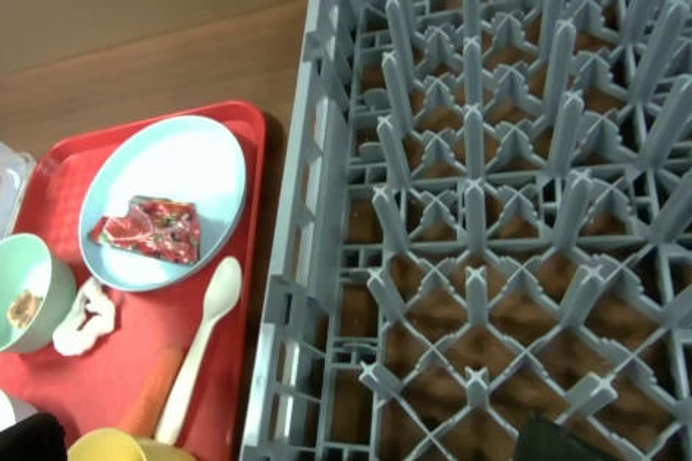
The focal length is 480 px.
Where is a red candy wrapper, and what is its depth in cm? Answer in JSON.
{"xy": [157, 228], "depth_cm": 42.7}
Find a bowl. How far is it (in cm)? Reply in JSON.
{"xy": [18, 266], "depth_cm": 47.4}
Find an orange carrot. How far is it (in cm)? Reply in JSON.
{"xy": [138, 423], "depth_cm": 36.4}
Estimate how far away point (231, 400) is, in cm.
35.5
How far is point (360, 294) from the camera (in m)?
0.357
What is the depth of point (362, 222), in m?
0.380
